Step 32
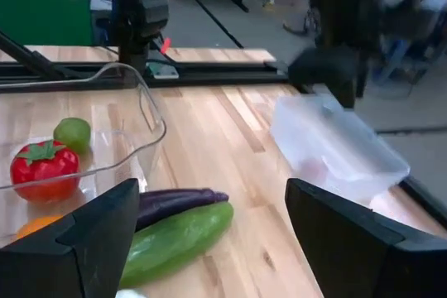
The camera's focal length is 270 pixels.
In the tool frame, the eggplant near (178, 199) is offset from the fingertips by 1 in to the left, 4 in down and 7 in forward.
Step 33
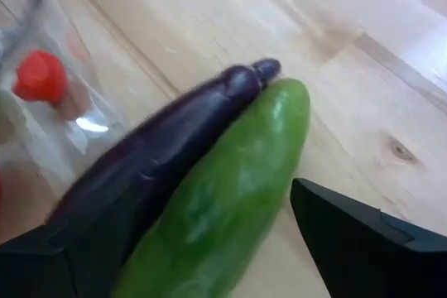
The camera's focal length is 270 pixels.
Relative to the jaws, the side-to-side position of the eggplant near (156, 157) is 1 in to the left.
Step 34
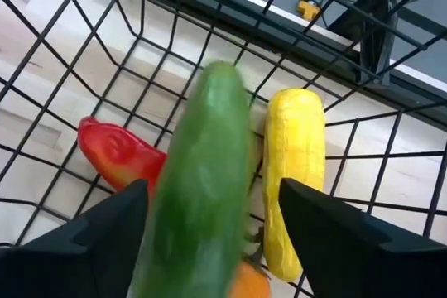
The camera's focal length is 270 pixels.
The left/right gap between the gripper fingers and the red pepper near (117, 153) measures 2 in to the left.
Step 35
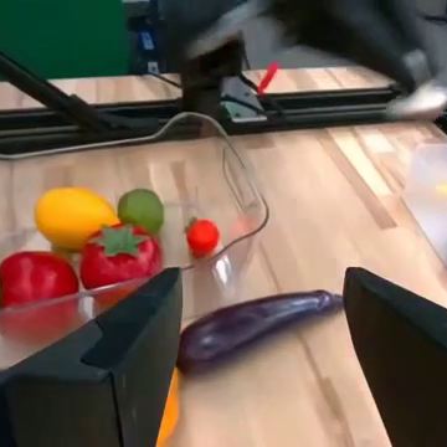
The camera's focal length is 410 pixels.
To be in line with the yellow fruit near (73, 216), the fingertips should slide 6 in to the left.
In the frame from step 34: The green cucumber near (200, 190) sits 5 in from the camera.
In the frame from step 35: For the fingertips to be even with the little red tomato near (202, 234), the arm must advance 10 in.
